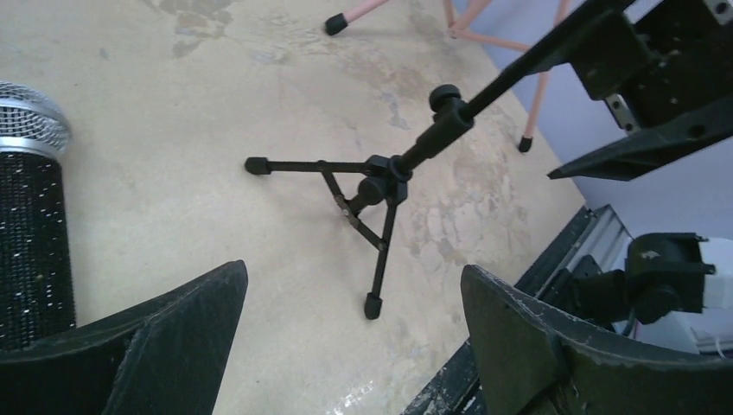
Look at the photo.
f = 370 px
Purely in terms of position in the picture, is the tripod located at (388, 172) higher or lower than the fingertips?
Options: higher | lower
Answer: higher
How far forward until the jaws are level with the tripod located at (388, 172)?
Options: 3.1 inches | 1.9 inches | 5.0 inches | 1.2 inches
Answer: 5.0 inches
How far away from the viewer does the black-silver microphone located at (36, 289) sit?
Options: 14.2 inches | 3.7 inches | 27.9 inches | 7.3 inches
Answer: 7.3 inches
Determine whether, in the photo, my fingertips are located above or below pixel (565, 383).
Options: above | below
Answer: above
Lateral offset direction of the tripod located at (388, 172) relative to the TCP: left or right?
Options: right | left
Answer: right
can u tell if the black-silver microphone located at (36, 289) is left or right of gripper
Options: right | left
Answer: left
